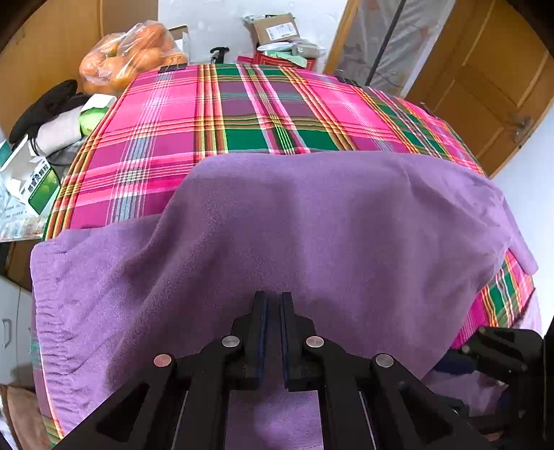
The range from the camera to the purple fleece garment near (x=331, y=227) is 15 centimetres.
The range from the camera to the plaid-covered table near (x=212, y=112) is 22 centimetres.
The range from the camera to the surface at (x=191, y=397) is 5 centimetres.
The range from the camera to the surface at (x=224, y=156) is 14 centimetres.
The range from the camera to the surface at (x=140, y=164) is 16 centimetres.
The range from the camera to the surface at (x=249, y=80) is 28 centimetres.
